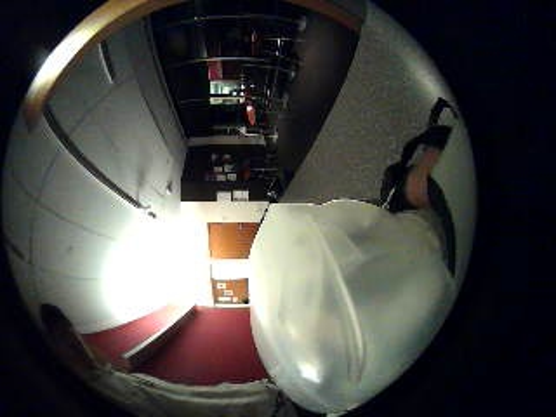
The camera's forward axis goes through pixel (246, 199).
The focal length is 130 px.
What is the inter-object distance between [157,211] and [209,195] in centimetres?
152.1

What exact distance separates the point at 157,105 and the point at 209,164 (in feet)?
7.321

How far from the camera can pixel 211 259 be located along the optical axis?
3886 millimetres

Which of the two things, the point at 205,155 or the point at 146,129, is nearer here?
the point at 146,129

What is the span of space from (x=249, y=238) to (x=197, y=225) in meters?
1.629

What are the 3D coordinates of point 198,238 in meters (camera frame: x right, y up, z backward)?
(-1.438, -1.194, -3.833)

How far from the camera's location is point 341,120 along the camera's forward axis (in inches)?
9.00

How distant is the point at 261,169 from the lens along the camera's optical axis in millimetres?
3297

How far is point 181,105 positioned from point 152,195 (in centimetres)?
267.1

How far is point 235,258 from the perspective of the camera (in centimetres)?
396.7

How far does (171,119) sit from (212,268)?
4549 mm

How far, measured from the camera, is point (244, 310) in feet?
8.196

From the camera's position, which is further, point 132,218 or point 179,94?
point 179,94

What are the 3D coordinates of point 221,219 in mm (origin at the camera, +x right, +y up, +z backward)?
(-741, -602, -3908)

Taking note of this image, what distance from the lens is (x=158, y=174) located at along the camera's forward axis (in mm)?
2627

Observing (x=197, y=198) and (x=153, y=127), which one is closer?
(x=153, y=127)

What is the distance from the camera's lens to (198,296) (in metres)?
3.665

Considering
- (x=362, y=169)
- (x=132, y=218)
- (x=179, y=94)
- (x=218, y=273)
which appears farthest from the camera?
(x=218, y=273)

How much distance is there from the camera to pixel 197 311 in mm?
2159

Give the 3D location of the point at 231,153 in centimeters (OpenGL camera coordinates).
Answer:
(-46.8, 145.9, -414.4)

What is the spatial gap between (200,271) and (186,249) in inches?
33.29

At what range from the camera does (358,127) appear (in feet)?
0.611

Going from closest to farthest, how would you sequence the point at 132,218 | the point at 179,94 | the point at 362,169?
the point at 362,169
the point at 132,218
the point at 179,94
